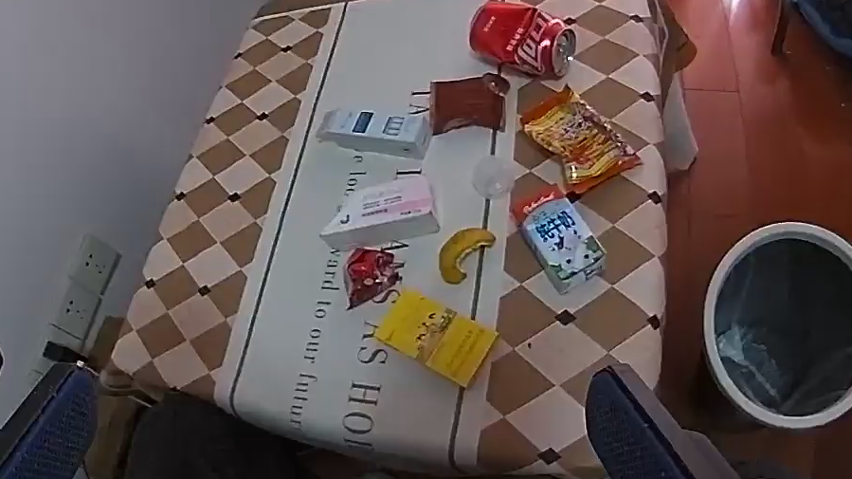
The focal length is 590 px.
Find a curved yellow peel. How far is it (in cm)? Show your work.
Pixel: (469, 238)
Endpoints: (441, 276), (481, 229)
Size in pixels = sqrt((481 - 441)^2 + (276 - 229)^2) = 62 px
Physical size ≈ 5.7 cm
Depth = focal length * physical size / size in pixels = 590 * 5.7 / 62 = 54.2 cm
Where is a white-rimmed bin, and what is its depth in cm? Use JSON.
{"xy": [796, 324], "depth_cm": 63.8}
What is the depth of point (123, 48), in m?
1.03
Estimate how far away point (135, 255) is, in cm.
110.2
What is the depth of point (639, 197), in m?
0.49
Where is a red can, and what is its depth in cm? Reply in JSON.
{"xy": [512, 33], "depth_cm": 58.7}
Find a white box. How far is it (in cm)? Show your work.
Pixel: (385, 212)
Endpoints: (327, 224), (433, 201)
Size in pixels = sqrt((433 - 327)^2 + (224 - 201)^2) = 108 px
Physical size ≈ 11.2 cm
Depth = focal length * physical size / size in pixels = 590 * 11.2 / 108 = 61.2 cm
